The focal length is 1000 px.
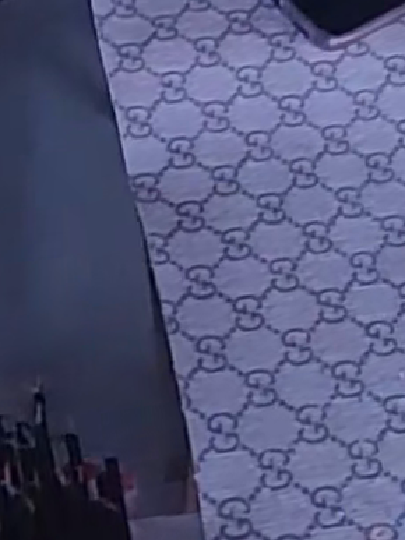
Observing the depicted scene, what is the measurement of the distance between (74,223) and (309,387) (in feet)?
2.562

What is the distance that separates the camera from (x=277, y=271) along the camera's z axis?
37.2cm

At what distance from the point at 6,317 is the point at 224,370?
0.753 meters

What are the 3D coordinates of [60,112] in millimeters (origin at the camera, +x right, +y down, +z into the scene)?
(-168, -188, 1177)

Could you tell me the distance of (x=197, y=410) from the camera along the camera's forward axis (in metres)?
0.346

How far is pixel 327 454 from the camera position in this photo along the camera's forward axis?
13.67 inches

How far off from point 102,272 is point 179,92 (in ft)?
2.247

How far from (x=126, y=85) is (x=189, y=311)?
0.096 meters

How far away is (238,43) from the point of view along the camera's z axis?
398 millimetres

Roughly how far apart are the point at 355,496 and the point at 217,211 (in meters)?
0.114

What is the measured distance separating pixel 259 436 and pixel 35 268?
2.553ft

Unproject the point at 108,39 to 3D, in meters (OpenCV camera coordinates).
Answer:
(-0.038, -0.093, 0.396)

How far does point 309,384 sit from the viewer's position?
0.357 meters

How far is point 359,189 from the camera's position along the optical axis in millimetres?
388

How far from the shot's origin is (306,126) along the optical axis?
0.395 m

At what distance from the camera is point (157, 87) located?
0.392 meters

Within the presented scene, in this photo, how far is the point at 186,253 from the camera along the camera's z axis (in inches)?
14.69

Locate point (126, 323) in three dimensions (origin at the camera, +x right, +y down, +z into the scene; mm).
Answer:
(-78, 54, 1042)
